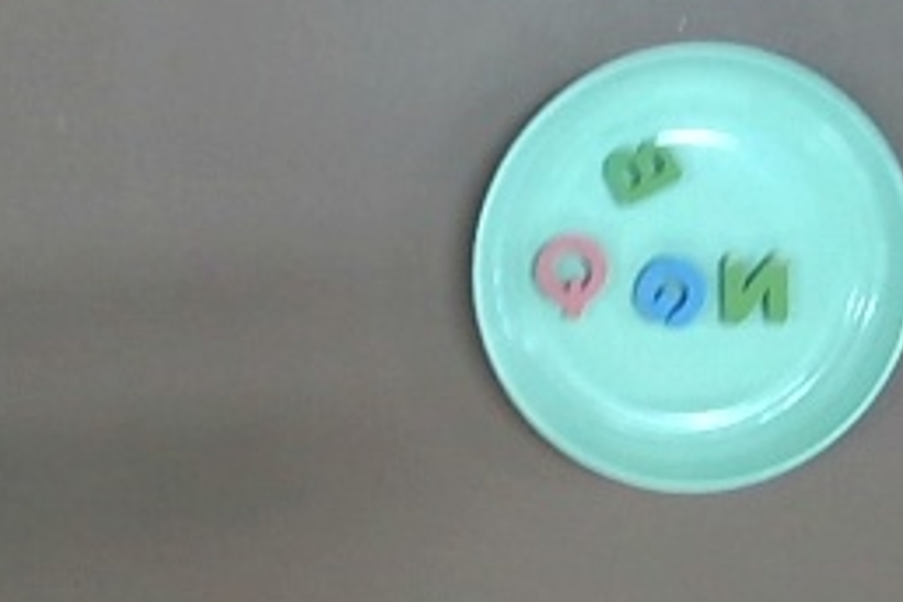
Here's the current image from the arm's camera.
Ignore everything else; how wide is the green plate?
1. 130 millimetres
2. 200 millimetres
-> 2
